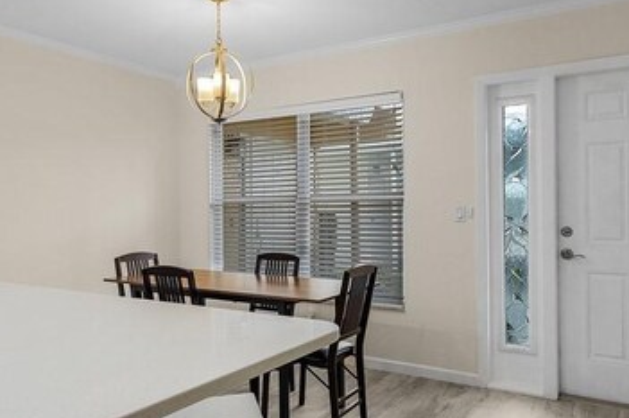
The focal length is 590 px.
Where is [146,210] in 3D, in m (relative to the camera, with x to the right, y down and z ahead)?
(-1.47, 0.01, 5.09)

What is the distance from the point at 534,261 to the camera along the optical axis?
3.87 m

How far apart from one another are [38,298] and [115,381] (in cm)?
87

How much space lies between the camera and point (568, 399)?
3.72 m

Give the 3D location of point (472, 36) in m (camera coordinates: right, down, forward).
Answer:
(1.07, -1.18, 3.99)

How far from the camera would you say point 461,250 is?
4.07 m

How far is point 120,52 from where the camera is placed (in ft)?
15.1

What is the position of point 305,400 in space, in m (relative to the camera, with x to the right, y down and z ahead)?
(-0.06, 1.19, 3.69)

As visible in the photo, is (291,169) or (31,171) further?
(291,169)

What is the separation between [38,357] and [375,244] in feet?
11.8

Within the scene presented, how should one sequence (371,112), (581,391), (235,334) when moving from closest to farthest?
(235,334)
(581,391)
(371,112)

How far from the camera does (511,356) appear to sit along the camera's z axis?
398 cm

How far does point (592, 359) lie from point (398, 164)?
180cm

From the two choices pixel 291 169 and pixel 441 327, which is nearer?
pixel 441 327

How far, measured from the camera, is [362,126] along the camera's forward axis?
179 inches

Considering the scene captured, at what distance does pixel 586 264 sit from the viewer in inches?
146

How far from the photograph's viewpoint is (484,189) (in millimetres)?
3971

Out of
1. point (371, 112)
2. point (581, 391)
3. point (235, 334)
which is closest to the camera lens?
point (235, 334)

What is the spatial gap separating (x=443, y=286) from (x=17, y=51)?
343 cm

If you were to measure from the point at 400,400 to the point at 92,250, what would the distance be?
102 inches

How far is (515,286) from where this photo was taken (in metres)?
3.99

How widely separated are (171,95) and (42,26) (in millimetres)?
1548
